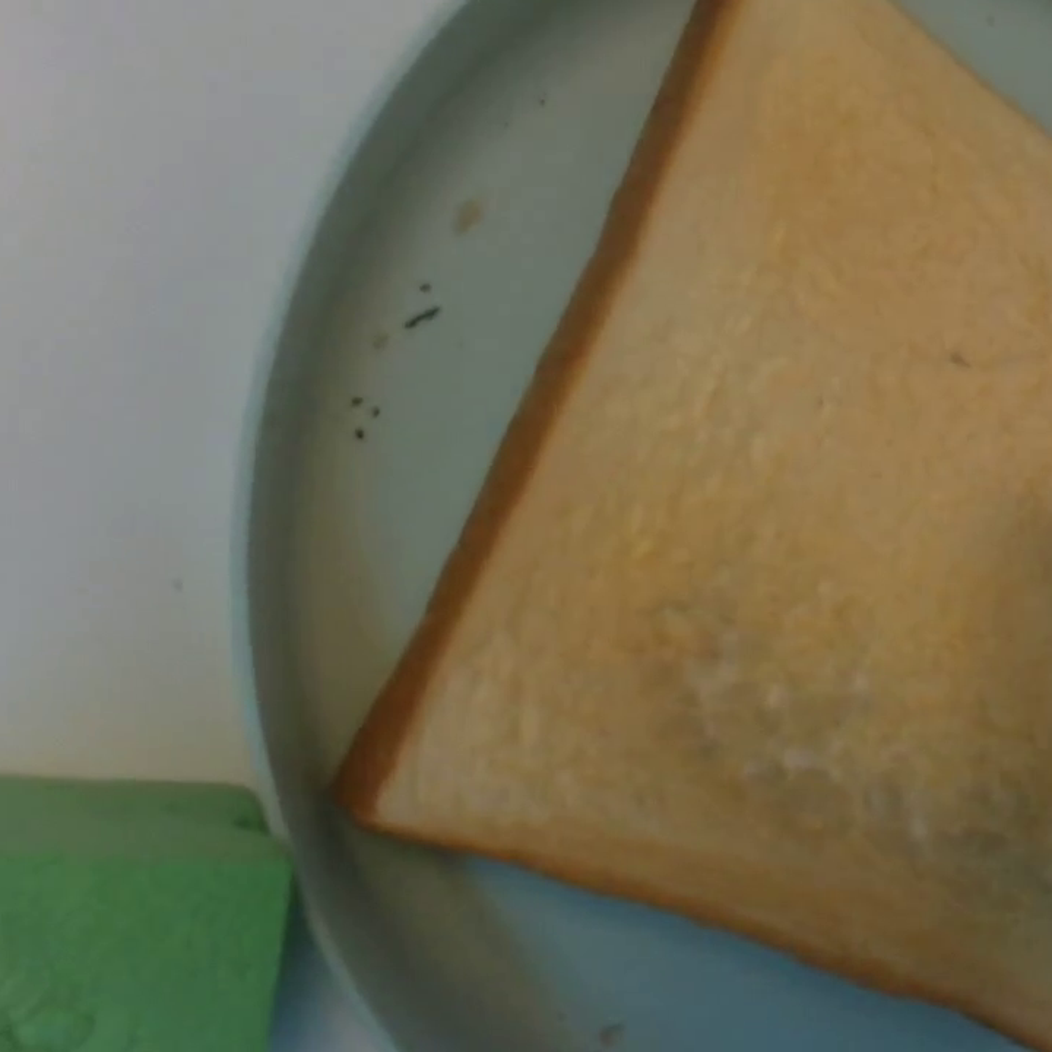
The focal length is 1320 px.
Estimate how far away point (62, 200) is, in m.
0.15
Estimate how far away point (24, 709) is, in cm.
15.1
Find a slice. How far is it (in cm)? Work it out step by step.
Position in the image: (715, 713)
Edge pixels: (714, 922), (1023, 117)
Apparent span = sqrt((1023 - 714)^2 + (922 - 117)^2) = 862 px
Physical span ≈ 11.0 cm
Depth = focal length * physical span / apparent span = 1320 * 11.0 / 862 = 16.8 cm
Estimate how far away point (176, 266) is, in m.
0.16
